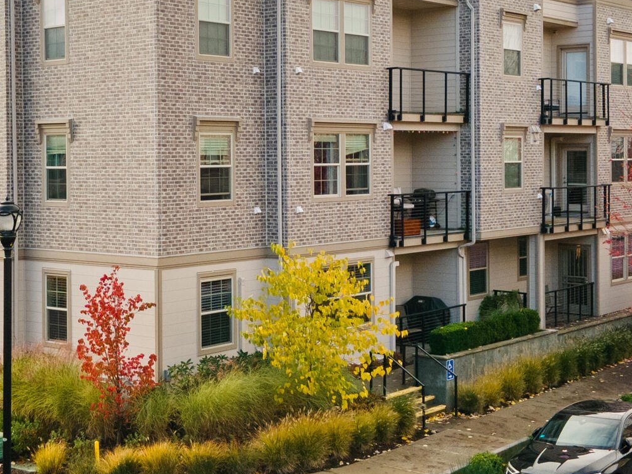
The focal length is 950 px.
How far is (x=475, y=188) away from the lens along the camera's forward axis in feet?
88.1

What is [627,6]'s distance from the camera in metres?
33.0

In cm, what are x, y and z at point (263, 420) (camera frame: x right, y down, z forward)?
(-101, 346, 1838)

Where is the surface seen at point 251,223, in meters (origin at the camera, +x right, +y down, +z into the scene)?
(-1.47, -0.32, 21.76)

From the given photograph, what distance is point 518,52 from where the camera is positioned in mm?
28284

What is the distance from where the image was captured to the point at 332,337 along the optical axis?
18.3 meters

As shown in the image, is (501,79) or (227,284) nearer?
(227,284)

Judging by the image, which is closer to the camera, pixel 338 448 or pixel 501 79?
pixel 338 448

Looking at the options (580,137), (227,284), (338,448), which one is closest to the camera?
(338,448)

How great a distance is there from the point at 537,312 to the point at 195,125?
12712 mm

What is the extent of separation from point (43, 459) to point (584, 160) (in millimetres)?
22167

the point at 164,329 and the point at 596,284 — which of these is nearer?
the point at 164,329

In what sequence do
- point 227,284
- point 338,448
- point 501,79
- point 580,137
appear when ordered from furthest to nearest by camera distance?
point 580,137 > point 501,79 > point 227,284 > point 338,448

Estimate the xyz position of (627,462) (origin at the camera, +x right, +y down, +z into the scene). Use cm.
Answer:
(498, 360, 1609)

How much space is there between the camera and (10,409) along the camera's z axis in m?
15.2

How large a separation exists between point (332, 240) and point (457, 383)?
171 inches

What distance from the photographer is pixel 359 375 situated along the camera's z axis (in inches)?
821

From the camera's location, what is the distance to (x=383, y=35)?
2415 centimetres

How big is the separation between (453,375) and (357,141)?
20.0ft

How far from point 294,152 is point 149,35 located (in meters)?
4.55

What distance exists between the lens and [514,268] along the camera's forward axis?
101 ft

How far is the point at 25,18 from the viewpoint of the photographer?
21.3 metres

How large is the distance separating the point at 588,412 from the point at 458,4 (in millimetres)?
13065
